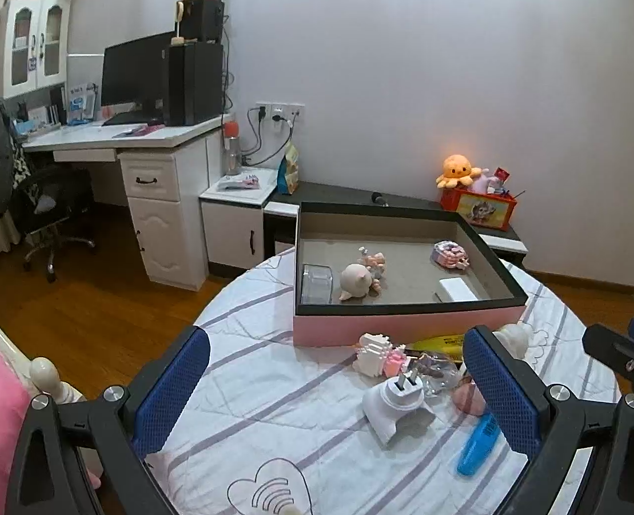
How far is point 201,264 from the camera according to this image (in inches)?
54.87

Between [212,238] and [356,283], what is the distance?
3.751 feet

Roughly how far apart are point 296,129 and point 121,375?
4.417ft

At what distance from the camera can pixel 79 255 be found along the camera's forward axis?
4.878ft

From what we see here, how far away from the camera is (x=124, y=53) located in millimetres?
1114

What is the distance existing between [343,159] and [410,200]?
383mm

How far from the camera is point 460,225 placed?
48.5 centimetres

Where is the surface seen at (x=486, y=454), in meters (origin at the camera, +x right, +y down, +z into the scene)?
(0.144, 0.176, 0.197)

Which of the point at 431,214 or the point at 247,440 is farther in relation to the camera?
the point at 431,214

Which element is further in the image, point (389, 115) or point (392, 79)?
point (389, 115)

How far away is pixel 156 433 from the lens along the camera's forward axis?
2.62 inches

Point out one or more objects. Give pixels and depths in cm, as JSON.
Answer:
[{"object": "white desk", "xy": [142, 139], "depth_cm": 97.5}, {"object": "blue highlighter", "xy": [478, 445], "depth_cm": 20.3}, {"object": "striped bedsheet", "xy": [266, 410], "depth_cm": 24.8}, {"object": "pink tray", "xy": [406, 328], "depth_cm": 31.0}, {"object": "white plug adapter", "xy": [393, 402], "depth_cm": 22.0}]

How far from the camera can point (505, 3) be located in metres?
0.843

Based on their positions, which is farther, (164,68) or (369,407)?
(164,68)

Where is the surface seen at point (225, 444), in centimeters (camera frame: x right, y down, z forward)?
(-7.8, 15.6, 21.4)

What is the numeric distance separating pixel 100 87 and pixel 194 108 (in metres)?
1.054

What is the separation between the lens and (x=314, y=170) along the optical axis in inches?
58.98

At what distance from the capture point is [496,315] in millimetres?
313
